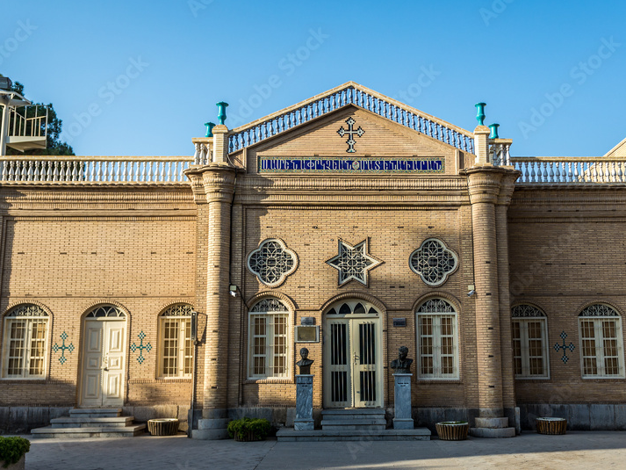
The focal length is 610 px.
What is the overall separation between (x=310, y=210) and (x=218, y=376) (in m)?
4.80

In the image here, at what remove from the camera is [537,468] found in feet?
33.3

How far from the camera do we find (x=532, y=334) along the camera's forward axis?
52.6ft

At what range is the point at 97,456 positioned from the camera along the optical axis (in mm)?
11892

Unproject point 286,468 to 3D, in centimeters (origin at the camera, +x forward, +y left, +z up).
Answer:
(1032, 45, -402)

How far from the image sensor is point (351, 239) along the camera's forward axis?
15680 millimetres

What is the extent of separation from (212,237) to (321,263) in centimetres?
284

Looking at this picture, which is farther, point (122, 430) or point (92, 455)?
point (122, 430)

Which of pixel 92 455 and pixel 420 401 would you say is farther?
pixel 420 401

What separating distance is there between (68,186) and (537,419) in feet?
44.8

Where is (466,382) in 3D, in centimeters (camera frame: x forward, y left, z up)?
(1485, -381, -366)

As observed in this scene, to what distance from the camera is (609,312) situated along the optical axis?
52.7 feet

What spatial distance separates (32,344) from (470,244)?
11759mm

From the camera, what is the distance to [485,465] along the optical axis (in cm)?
1056

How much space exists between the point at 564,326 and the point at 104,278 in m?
12.3

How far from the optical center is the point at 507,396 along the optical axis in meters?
14.6

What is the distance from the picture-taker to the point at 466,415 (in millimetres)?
14656

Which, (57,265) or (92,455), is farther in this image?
(57,265)

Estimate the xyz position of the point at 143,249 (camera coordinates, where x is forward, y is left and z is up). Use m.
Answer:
(16.43, 4.55, -0.38)

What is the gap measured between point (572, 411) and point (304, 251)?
8.09m

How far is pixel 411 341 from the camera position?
1513 cm
